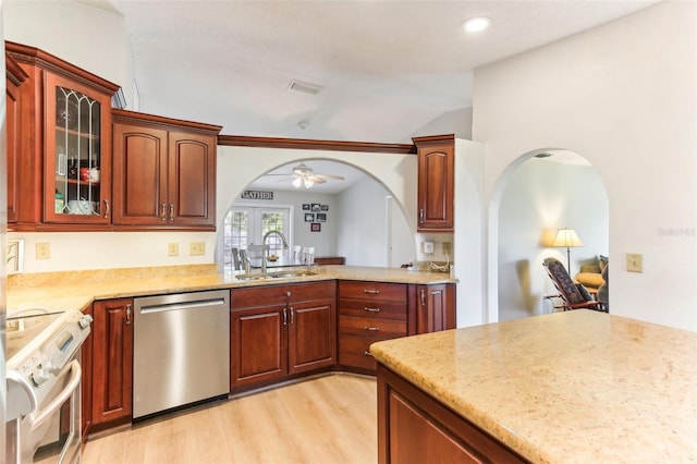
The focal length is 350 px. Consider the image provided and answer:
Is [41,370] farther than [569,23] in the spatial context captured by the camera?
No

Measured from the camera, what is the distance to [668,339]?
1.31m

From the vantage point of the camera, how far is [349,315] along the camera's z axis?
3.14 metres

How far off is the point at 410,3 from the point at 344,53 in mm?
893

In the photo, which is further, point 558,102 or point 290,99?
point 290,99

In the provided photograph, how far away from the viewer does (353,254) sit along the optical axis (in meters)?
8.72

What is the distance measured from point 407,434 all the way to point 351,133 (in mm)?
5122

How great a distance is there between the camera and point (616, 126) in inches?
96.9

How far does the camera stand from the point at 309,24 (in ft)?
8.59

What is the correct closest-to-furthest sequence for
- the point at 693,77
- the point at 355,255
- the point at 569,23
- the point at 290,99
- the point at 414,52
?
1. the point at 693,77
2. the point at 569,23
3. the point at 414,52
4. the point at 290,99
5. the point at 355,255

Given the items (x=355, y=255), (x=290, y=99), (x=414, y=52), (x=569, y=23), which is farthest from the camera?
(x=355, y=255)

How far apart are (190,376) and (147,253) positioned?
1.07 meters

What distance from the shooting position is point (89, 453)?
79.6 inches

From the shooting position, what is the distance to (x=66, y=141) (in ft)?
7.14

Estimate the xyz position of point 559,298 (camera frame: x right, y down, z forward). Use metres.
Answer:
(3.35, 1.06, 5.52)

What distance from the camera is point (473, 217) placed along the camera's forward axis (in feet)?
10.7

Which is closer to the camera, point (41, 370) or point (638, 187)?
point (41, 370)

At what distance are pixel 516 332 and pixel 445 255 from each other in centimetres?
226

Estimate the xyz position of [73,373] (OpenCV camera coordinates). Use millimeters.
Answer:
(-1165, 597, 1473)

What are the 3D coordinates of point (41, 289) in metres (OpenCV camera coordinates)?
(-2.07, 0.39, 2.34)

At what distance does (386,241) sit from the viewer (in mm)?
7277

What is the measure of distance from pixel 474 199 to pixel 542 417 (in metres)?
2.74

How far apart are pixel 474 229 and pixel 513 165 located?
2.20 feet
